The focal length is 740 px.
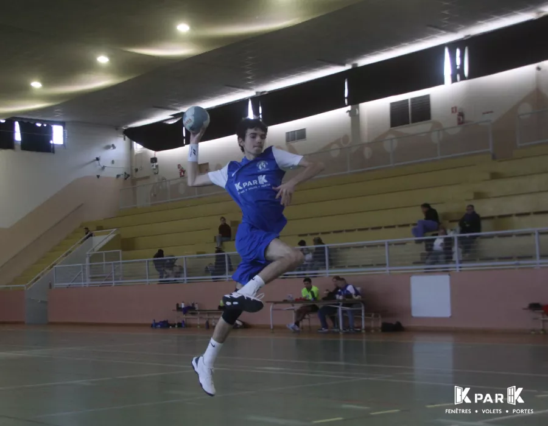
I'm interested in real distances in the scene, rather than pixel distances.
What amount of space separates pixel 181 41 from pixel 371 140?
8.80 m

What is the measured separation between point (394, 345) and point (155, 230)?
16.7 metres

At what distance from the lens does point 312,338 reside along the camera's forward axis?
1405 centimetres

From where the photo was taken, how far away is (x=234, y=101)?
91.6ft

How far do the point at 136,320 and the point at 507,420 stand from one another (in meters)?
19.1

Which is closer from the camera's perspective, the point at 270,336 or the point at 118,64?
the point at 270,336

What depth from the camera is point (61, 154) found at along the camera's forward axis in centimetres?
3134

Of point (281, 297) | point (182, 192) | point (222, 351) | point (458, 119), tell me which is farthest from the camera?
point (182, 192)

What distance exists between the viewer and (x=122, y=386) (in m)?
6.95

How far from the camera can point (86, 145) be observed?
105 ft

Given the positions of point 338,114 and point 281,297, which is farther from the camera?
point 338,114

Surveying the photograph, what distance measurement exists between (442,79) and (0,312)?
18081 millimetres

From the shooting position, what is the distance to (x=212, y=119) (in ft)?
94.1

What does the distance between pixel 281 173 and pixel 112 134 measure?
27877 mm

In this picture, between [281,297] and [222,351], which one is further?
[281,297]

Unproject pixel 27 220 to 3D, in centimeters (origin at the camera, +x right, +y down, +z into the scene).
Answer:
(-997, 31, 2998)

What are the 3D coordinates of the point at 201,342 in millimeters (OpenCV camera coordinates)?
(-1296, 2335, 13336)

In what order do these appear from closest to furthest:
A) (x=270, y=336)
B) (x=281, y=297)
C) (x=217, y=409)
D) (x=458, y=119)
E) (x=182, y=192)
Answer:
(x=217, y=409), (x=270, y=336), (x=281, y=297), (x=458, y=119), (x=182, y=192)

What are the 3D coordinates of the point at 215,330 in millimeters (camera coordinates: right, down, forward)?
(-461, 934, 5887)

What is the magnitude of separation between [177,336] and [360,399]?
34.4ft

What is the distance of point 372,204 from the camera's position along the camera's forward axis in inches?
803

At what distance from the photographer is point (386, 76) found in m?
23.1

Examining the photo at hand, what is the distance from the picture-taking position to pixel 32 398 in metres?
6.12
